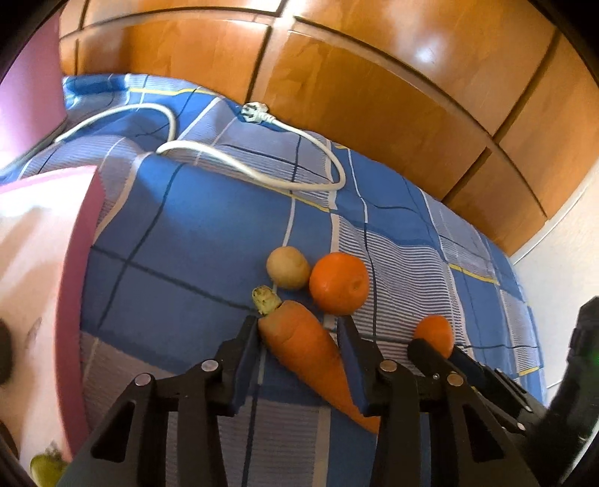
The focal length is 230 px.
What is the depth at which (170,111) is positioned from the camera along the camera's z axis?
217 mm

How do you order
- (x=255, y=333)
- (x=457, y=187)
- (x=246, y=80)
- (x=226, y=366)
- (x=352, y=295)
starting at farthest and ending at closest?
1. (x=457, y=187)
2. (x=246, y=80)
3. (x=352, y=295)
4. (x=255, y=333)
5. (x=226, y=366)

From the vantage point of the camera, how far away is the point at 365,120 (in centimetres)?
27.8

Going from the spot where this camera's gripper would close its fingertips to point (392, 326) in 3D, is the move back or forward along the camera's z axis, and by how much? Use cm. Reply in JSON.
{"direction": "forward", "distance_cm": 3.0}

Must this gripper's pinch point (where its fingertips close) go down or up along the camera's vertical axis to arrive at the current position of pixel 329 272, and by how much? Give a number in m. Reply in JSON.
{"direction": "up", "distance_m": 0.028}

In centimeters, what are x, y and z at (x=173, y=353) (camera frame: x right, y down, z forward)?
(-6.4, 4.8, 10.0)

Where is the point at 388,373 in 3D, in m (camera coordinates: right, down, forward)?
(0.033, 0.041, 0.072)

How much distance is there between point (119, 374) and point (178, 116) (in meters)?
0.28

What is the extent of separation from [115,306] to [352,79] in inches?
13.78

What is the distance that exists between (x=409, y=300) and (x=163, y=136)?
297 mm

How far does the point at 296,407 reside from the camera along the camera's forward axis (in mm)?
108

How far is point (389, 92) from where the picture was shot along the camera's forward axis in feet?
0.78

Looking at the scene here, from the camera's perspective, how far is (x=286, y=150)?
0.23 meters

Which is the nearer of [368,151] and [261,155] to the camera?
[261,155]

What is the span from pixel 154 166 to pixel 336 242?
157mm

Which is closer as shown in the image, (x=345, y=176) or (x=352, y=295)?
(x=352, y=295)

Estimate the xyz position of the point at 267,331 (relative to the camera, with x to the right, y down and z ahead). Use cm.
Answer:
(-1.5, 3.5, 10.8)

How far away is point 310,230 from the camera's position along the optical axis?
0.569ft

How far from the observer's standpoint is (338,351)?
10.9 centimetres

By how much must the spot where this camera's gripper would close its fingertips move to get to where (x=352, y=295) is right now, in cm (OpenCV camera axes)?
(3.3, -1.5, 0.2)

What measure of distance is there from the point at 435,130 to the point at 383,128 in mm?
88

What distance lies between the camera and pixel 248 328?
0.341ft

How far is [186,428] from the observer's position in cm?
4.6

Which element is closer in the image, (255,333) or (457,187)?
(255,333)

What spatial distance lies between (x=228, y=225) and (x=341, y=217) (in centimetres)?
10.1

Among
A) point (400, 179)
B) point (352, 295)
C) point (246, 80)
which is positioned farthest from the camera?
point (400, 179)

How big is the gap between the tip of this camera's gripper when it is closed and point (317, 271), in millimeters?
31
